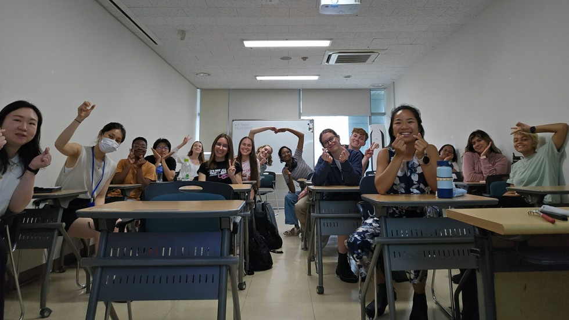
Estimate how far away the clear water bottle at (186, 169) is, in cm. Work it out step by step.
Edge pixels: (185, 157), (185, 180)
Actual span: about 31.1 cm
Span in the image = 180 - 157 = 23 px
Focal length: about 300 px
Distance = focal length * actual span / span in the image = 300 * 31.1 / 23 = 405.7 cm
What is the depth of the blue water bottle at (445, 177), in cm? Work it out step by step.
Edge pixels: (444, 160), (445, 198)
Actual span: about 18.2 cm
Span in the image = sqrt((445 - 444)^2 + (198 - 160)^2) = 38 px
Distance = focal length * actual span / span in the image = 300 * 18.2 / 38 = 143.7 cm
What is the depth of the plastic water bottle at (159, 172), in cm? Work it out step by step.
Edge pixels: (159, 163), (159, 182)
Actual span: about 24.3 cm
Span in the image = 182 - 163 = 19 px
Distance = focal length * actual span / span in the image = 300 * 24.3 / 19 = 383.7 cm
